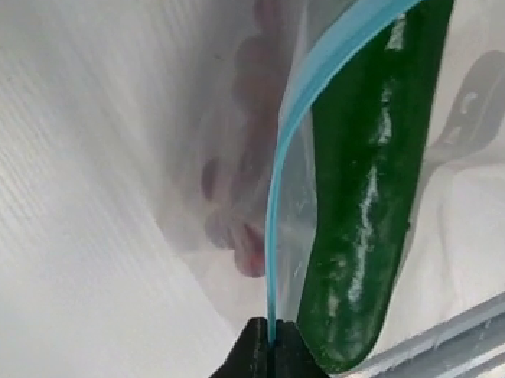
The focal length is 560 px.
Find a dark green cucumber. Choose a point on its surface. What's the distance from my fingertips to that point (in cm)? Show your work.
Where the fingertips would meet: at (276, 333), depth ≈ 14.9 cm
Dark green cucumber: at (372, 111), depth ≈ 17.5 cm
Forward = object depth − fingertip depth = 17.5 − 14.9 = 2.6 cm
Right of the fingertips ≈ 3.0 cm
Down from the fingertips ≈ -6.6 cm
Straight-line distance = √(forward² + right² + down²) = √(2.6² + 3.0² + (-6.6)²) = 7.7 cm
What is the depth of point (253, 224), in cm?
30.3
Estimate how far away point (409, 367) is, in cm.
39.1
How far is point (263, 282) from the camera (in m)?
0.322
